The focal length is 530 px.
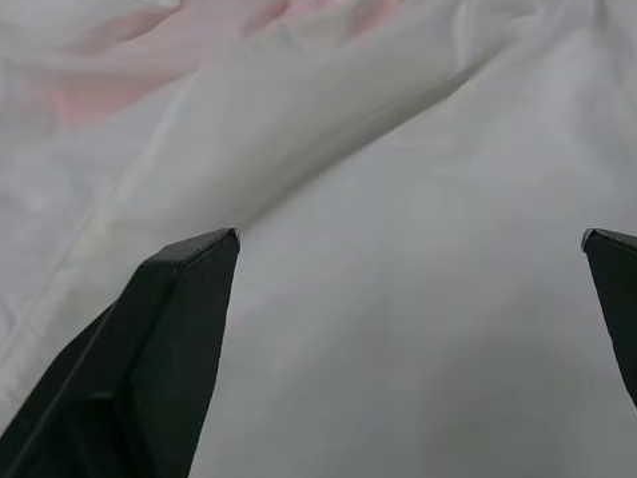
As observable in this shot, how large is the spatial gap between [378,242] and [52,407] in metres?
0.108

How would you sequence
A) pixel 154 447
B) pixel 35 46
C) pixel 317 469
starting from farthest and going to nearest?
pixel 35 46 > pixel 317 469 > pixel 154 447

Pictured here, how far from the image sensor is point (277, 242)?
0.156 metres

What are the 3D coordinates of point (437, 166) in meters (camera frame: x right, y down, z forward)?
(0.039, -0.024, 0.170)

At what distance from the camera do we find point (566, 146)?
17.2 cm

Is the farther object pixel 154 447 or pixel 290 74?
pixel 290 74

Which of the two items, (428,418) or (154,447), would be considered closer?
(154,447)

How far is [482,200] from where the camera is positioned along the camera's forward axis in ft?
0.533

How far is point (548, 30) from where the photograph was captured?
20.2cm

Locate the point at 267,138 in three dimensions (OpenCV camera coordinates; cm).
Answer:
(-1.6, -3.3, 17.1)

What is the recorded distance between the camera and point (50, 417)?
0.060m

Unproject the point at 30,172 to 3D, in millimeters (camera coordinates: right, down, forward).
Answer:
(-92, -21, 174)

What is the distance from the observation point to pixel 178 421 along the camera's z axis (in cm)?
7.5

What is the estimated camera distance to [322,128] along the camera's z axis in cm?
17.7

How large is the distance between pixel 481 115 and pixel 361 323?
0.293 ft

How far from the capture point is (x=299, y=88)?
179 millimetres

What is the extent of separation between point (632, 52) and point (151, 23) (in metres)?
0.194

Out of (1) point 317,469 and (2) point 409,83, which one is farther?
(2) point 409,83

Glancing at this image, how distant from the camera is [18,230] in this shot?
16.0cm

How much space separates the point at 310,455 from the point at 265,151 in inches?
3.64

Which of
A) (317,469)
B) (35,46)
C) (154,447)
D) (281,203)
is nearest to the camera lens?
(154,447)

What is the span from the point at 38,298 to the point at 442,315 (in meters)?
0.108

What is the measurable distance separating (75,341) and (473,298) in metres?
0.105
